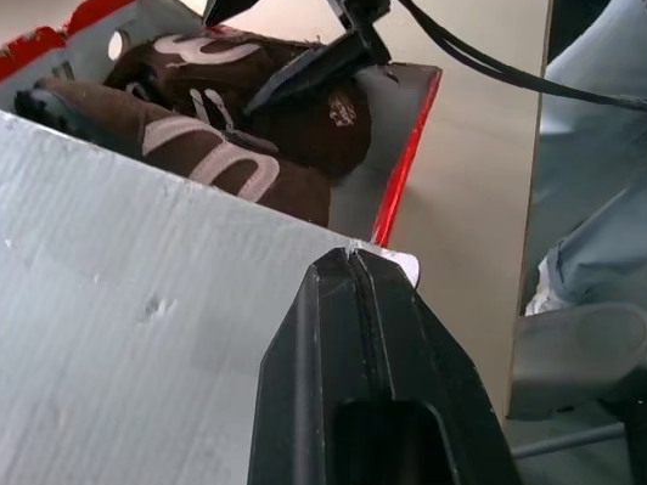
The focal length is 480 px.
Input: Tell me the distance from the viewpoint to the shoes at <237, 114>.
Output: 0.243 m
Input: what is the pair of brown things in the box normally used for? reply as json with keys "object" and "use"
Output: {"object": "shoes", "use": "worn on the feet for walking and protection"}
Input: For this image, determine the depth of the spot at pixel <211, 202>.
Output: 0.138 m
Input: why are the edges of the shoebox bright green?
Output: they're not green, the box's edges are red.
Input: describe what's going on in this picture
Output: a black gripper is in the foreground, in front of an open box with red edges and a pale grey flap or lid. a pair of brown shoes with light pinkish markings sits inside, and another black gripper with cables reaches in from the top. the box is on a beige table, with some bluish-grey fabric off to the right.
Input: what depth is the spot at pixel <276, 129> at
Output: 0.252 m
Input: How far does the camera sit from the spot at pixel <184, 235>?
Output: 0.135 m
